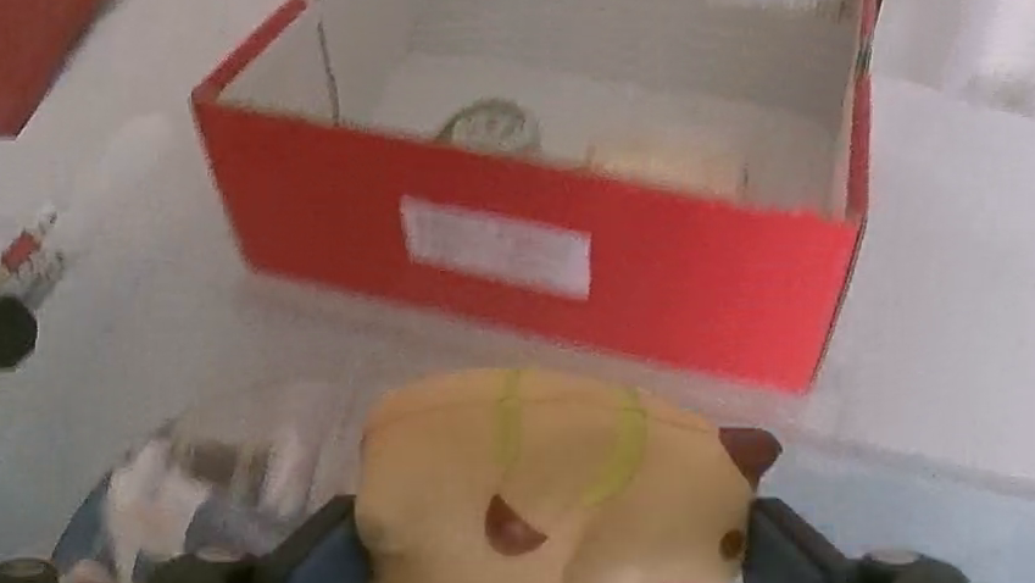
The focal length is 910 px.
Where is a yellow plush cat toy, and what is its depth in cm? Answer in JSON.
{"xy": [523, 501], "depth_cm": 12.9}
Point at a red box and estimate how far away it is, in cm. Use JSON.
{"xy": [679, 55], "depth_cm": 50.9}
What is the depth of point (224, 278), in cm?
43.4
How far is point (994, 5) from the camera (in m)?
1.130
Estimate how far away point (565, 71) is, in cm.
54.1
